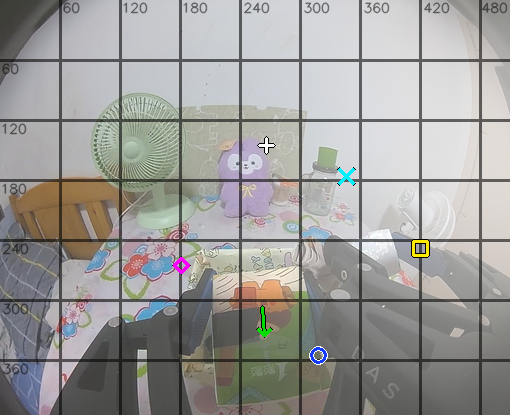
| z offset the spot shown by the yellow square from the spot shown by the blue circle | 1 inch. |
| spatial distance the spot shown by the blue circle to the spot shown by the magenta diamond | 13 inches. |
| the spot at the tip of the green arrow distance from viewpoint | 3 inches. |
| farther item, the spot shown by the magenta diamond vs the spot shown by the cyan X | The spot shown by the cyan X. |
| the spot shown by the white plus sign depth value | 22 inches. |
